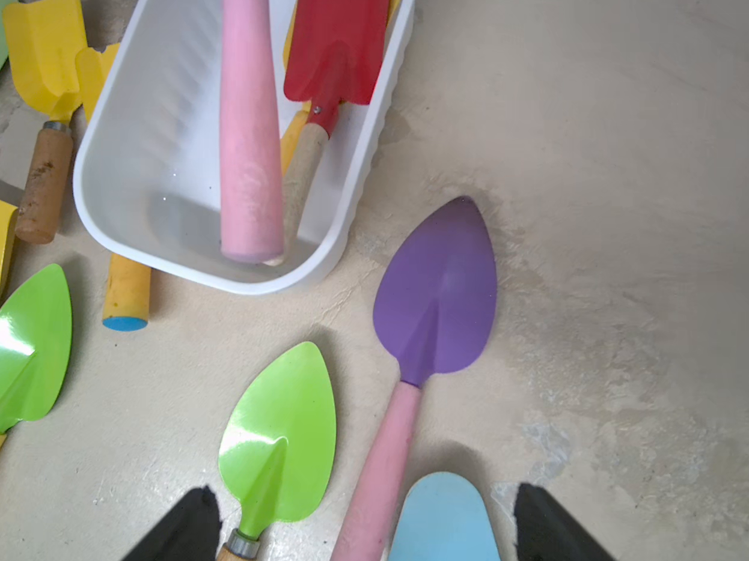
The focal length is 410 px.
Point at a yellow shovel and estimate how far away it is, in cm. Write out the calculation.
Position in the image: (43, 26)
Edge pixels: (42, 0), (57, 231)
Apparent span = √((57 - 42)² + (231 - 0)²) = 231 px
Real span ≈ 18.1 cm
Depth = focal length × real span / apparent span = 410 × 18.1 / 231 = 32.1 cm
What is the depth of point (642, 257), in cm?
25.6
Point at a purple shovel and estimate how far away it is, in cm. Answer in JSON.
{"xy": [440, 278], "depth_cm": 25.9}
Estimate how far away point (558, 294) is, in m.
0.258
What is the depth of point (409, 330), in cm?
26.3
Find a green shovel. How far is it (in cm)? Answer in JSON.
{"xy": [23, 356], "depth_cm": 28.9}
